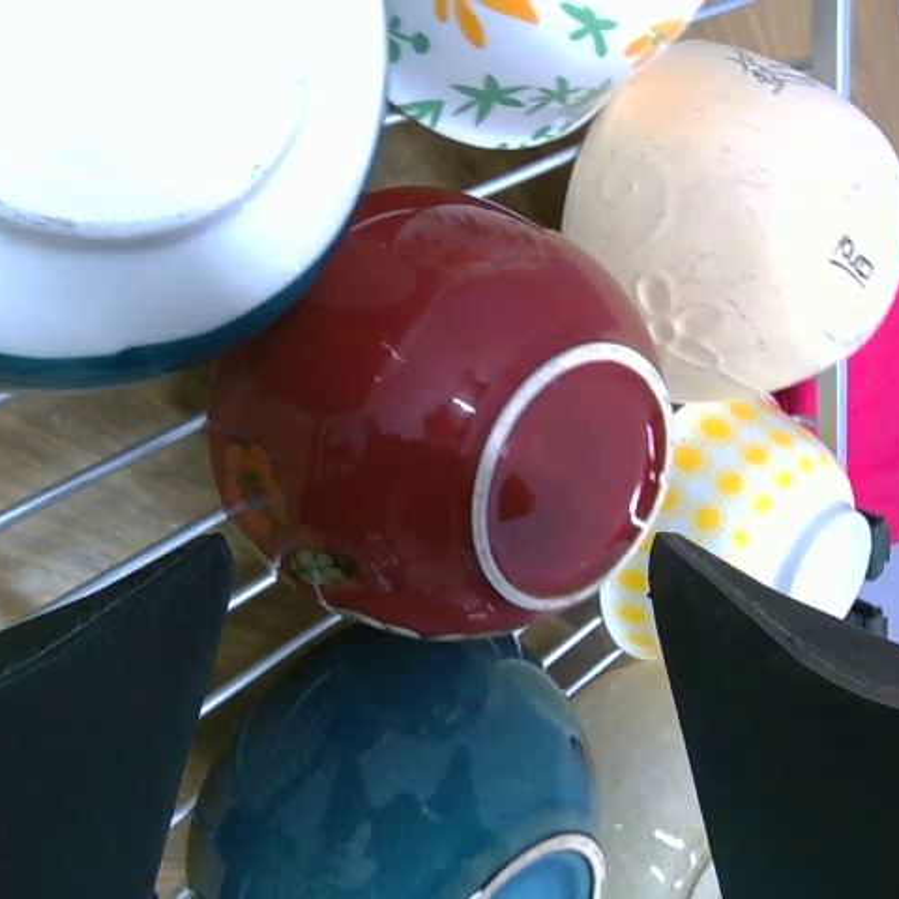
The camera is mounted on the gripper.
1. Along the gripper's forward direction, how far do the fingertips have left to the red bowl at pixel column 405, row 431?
1.1 cm
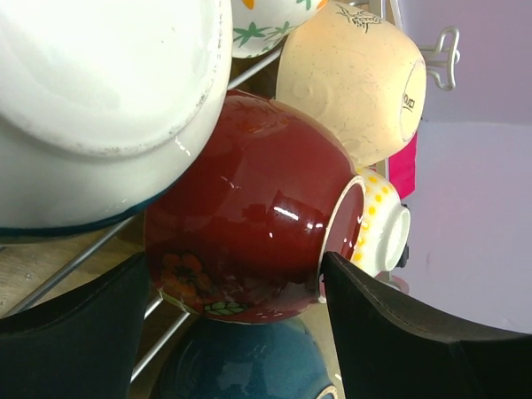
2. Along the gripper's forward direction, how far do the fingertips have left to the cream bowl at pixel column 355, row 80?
9.5 cm
